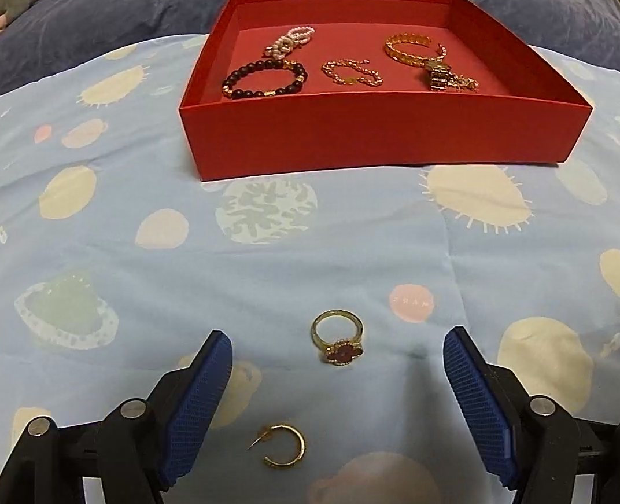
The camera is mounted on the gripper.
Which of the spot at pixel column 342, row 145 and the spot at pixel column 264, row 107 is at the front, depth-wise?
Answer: The spot at pixel column 264, row 107
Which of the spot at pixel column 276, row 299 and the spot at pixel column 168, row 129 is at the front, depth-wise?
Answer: The spot at pixel column 276, row 299
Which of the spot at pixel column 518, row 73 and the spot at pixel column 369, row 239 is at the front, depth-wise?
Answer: The spot at pixel column 369, row 239
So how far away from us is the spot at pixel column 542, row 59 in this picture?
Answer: 190 mm
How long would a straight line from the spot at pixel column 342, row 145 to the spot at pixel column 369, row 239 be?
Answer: 52 mm
